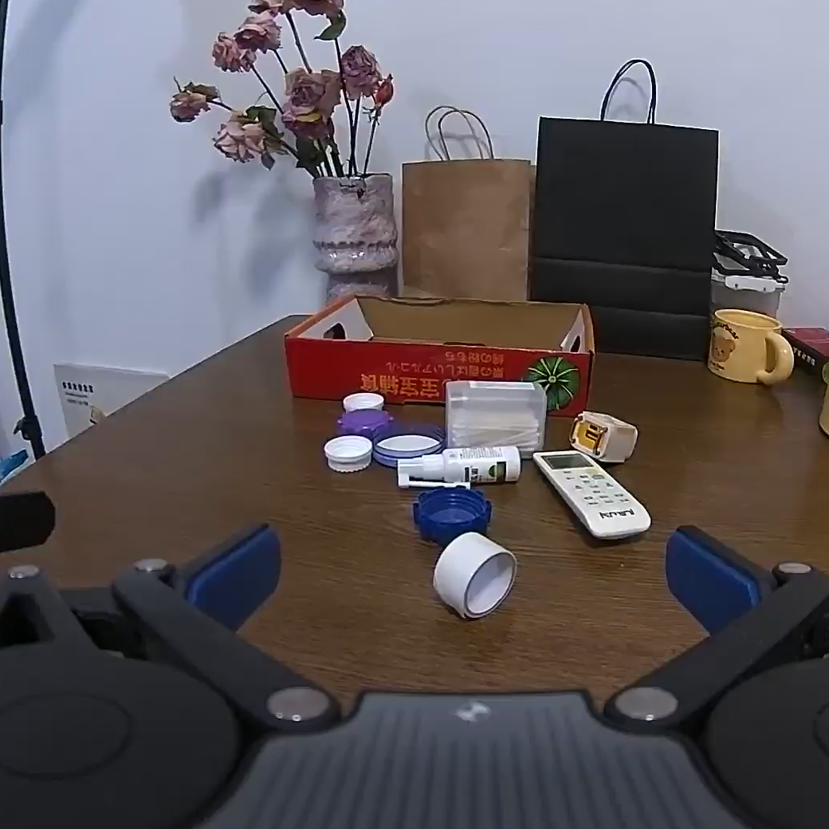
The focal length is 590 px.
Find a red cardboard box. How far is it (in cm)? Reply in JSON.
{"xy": [395, 348], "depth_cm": 60.7}
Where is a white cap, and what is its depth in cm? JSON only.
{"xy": [475, 571], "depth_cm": 31.5}
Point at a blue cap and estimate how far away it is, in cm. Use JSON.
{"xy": [444, 513], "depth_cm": 42.2}
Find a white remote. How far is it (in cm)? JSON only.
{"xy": [603, 506], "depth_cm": 40.6}
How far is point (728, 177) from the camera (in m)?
0.823
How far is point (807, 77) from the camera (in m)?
0.731
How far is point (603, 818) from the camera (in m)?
0.040
